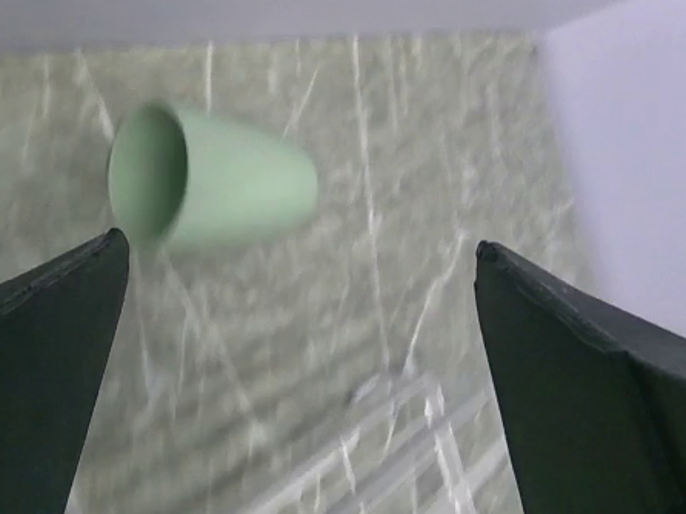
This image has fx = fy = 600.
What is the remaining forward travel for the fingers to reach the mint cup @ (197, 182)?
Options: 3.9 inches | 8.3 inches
3.9 inches

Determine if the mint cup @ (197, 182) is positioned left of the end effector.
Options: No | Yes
Yes

